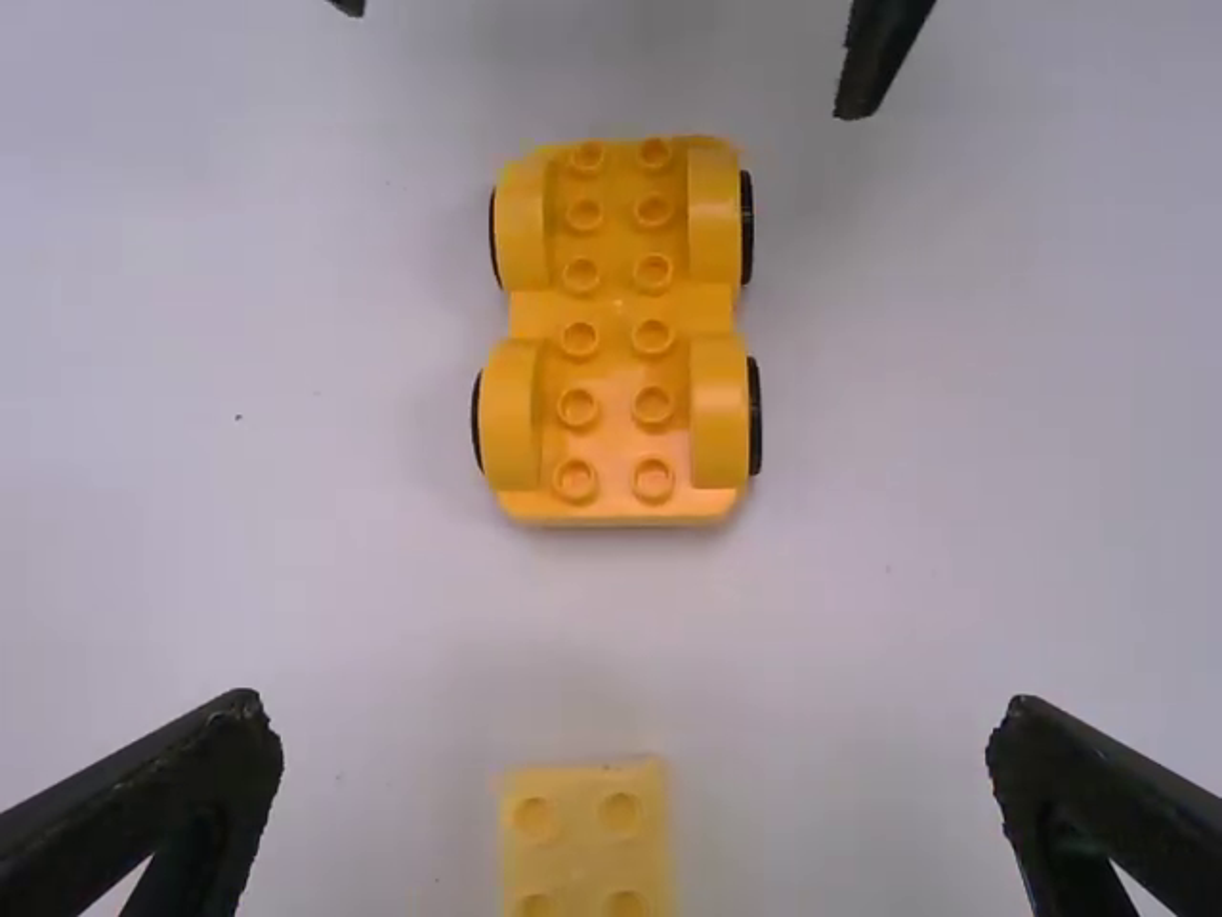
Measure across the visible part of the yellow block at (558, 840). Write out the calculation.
Real size ~ 3.1 cm
Edge pixels: (500, 842), (666, 837)
Size in pixels = sqrt((666 - 500)**2 + (842 - 837)**2) = 166 px
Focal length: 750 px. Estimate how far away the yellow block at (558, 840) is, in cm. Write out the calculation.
Depth = focal length * real size / size in pixels = 750 * 3.1 / 166 = 14.0 cm
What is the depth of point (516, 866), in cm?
13.7
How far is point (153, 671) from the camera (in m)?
0.175
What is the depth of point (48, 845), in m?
0.060
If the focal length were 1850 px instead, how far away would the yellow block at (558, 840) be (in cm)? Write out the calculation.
Depth = focal length * real size / size in pixels = 1850 * 3.1 / 166 = 34.5 cm
